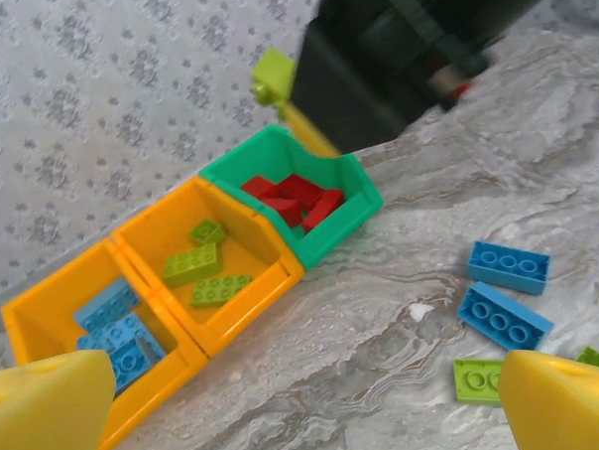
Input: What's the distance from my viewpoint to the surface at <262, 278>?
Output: Roughly 14.6 inches.
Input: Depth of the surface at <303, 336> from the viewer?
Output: It's roughly 14.5 inches from the lens.
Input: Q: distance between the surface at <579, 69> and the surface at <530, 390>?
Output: Close to 26.2 inches.
